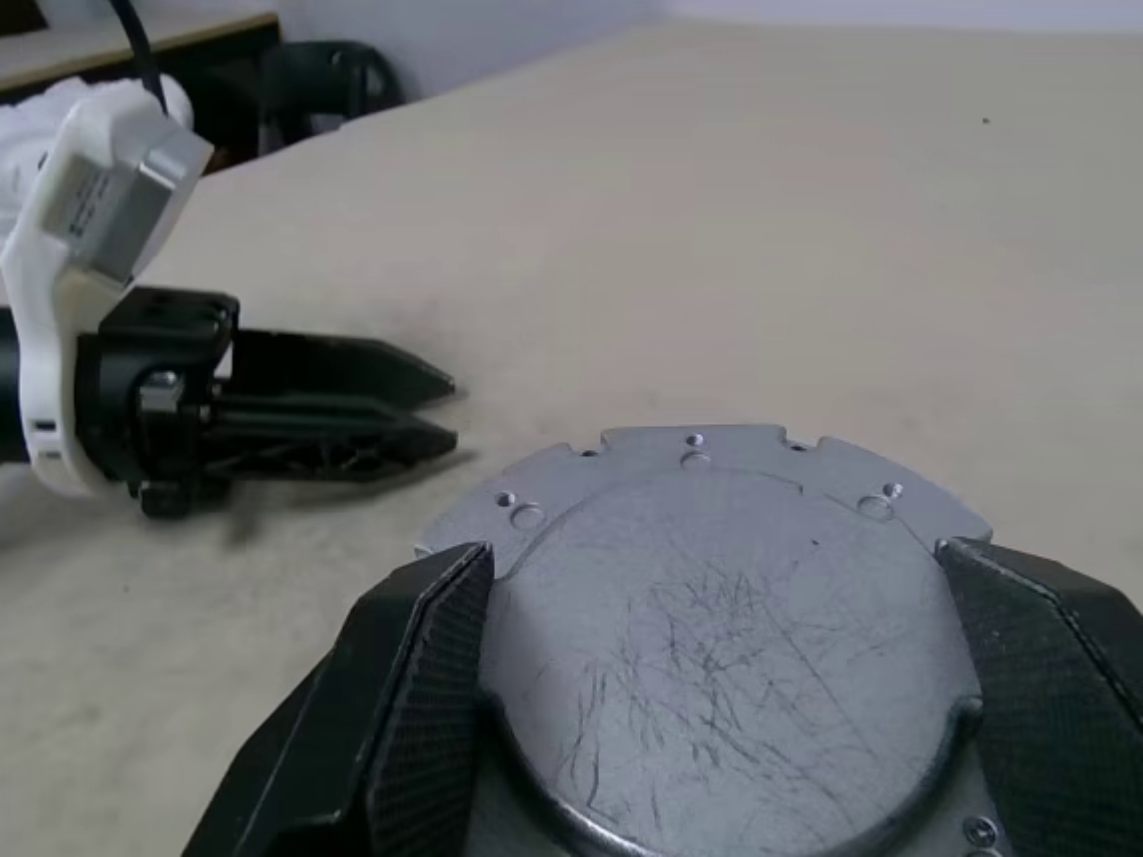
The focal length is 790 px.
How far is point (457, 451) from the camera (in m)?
0.264
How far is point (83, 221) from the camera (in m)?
0.196
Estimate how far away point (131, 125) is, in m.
0.193
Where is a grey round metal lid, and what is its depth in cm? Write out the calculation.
Location: (731, 669)
Edges: (483, 652), (965, 652)
Span in pixels = 965 - 483 = 482 px
Real span ≈ 5.8 cm
Distance = focal length * real span / span in pixels = 790 * 5.8 / 482 = 9.5 cm
